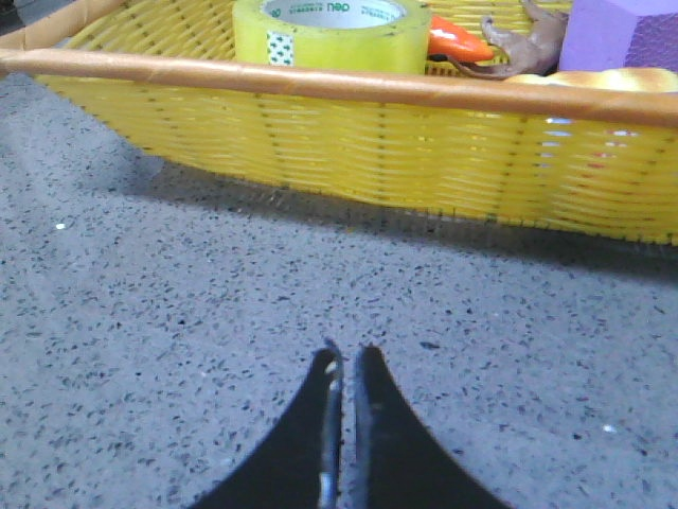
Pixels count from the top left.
Prompt: Going 10 cm along the direction the fingers point: short of the yellow basket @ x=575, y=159 still?
[A] Yes
[B] No
Response: B

Prompt: With depth held fixed, what translation aligns the gripper with the yellow basket?
[A] 7.8 cm to the right / 3.6 cm down
[B] 7.8 cm to the left / 3.6 cm up
[C] 7.8 cm to the right / 3.6 cm up
[D] 7.8 cm to the left / 3.6 cm down
Response: C

Prompt: Left or right of the gripper: the purple block?
[A] right
[B] left
Response: A

